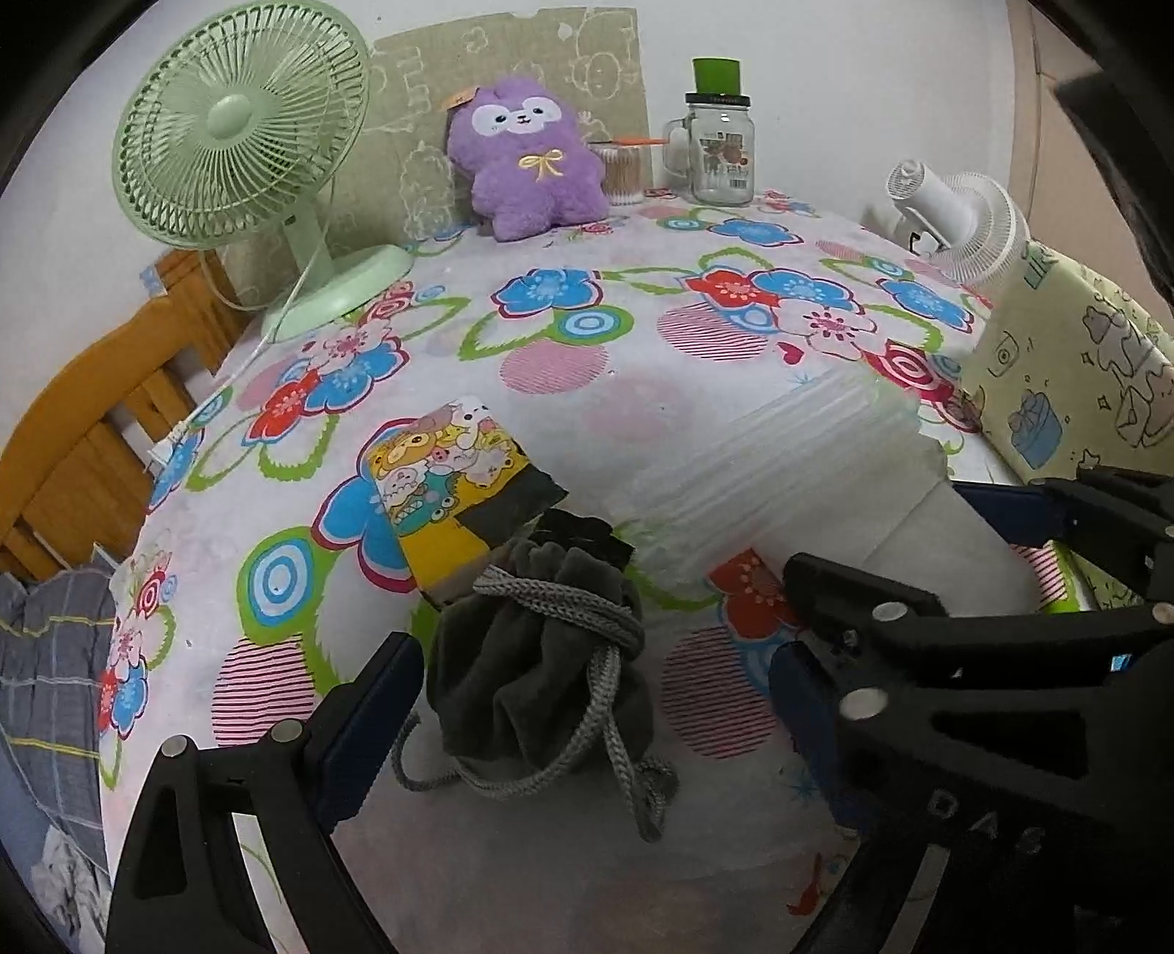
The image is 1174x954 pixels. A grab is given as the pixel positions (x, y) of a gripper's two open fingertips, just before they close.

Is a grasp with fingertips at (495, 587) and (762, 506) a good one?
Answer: No

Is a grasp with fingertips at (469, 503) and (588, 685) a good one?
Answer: No

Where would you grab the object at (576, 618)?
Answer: [[406, 634], [632, 528]]

